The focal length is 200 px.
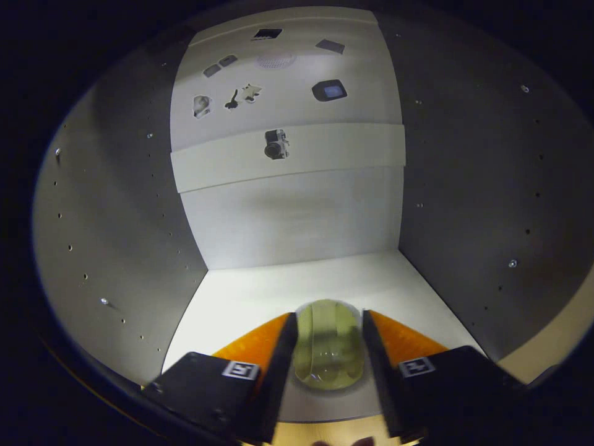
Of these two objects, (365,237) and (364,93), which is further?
(365,237)

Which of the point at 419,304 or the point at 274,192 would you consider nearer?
the point at 419,304

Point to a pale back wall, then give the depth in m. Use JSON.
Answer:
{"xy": [294, 217], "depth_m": 0.295}

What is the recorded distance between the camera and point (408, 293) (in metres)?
0.216

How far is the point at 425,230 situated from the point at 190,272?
13.72 inches

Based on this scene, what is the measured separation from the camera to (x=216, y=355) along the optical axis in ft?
0.253

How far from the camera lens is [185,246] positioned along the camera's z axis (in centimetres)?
28.2

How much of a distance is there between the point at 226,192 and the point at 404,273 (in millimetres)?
290

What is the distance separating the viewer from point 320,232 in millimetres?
305

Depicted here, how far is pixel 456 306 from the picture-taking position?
15.8 cm

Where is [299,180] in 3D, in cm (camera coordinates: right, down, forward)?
(0.3, -6.6, 27.2)

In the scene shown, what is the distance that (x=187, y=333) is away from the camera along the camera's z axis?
0.194 m

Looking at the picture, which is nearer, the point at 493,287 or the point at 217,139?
the point at 493,287

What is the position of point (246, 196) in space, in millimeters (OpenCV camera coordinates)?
(-72, -44, 280)

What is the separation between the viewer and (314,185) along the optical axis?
0.274 m

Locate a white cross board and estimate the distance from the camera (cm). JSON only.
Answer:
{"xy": [337, 152], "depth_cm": 25.4}

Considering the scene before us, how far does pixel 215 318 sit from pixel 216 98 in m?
0.343

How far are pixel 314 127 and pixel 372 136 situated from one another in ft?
0.267

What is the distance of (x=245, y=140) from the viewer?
0.814 feet
